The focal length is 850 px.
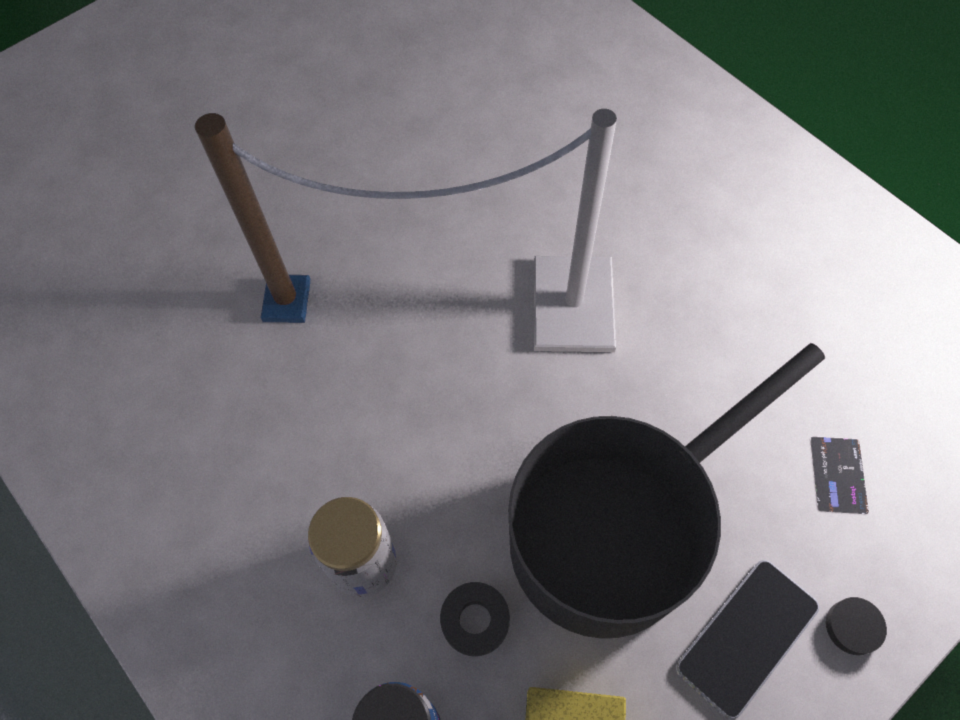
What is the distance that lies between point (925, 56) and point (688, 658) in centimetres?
194.8

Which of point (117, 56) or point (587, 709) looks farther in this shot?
point (117, 56)

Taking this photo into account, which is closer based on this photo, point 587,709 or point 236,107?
point 587,709

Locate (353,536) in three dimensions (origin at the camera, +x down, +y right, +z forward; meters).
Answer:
(0.162, -0.116, 0.783)

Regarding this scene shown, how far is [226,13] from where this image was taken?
49.66 inches

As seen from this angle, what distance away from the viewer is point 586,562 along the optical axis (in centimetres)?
89.3

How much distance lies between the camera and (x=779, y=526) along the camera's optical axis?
911mm

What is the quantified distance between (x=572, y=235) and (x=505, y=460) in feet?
1.026

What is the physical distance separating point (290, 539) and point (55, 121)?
69.8cm

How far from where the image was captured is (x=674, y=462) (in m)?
0.865

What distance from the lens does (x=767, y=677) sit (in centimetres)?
83.7

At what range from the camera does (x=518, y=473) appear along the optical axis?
0.821m

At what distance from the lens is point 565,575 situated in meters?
0.887

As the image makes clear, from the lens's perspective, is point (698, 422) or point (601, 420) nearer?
point (601, 420)

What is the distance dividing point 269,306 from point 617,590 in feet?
1.699

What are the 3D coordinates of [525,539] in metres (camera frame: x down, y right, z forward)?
(0.191, 0.048, 0.905)

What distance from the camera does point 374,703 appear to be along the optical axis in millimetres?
716

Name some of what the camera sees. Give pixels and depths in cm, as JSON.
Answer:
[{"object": "jar", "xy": [352, 546], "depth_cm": 77.9}, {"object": "cap", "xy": [856, 626], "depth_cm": 84.9}]
